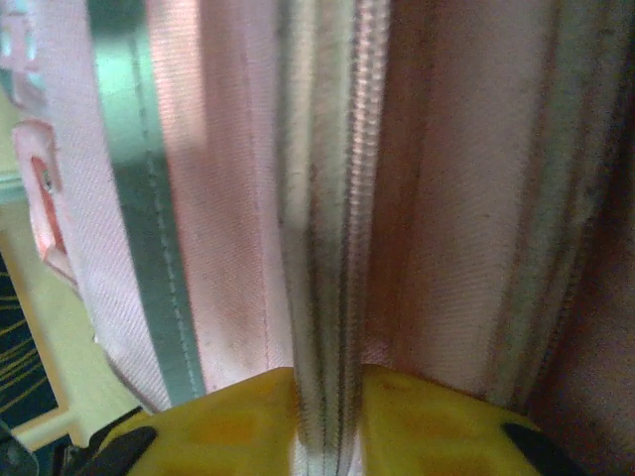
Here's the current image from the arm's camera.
Length of the straight line joining the point at <198, 228> and the point at <574, 171>? Answer in millimetres. Around 90 millimeters.
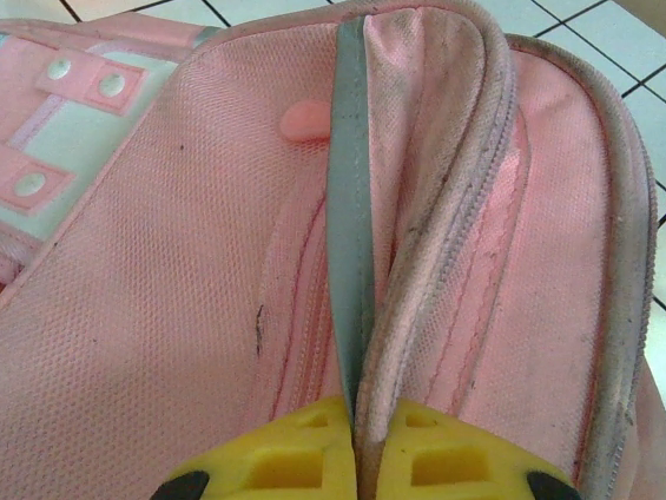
Length of the straight line joining the point at <348, 408> and the point at <453, 364>? Answer in millimetres. Around 31 millimeters.
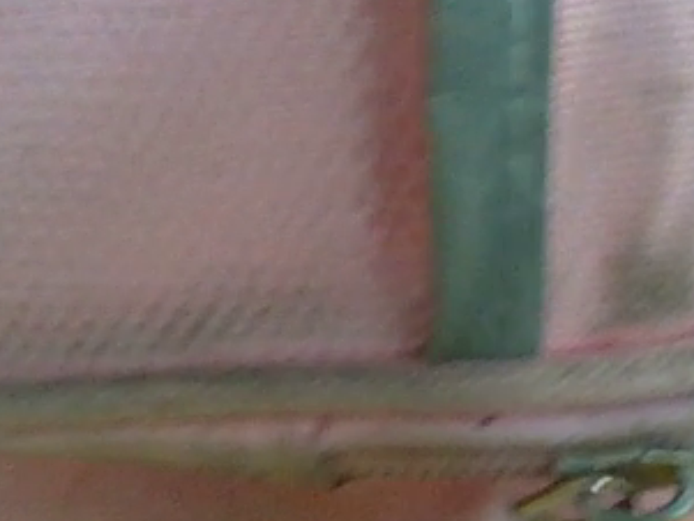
Length of the straight line joining the point at <273, 84> and the point at <340, 257>? Answer in millimetres. Around 15 millimeters.
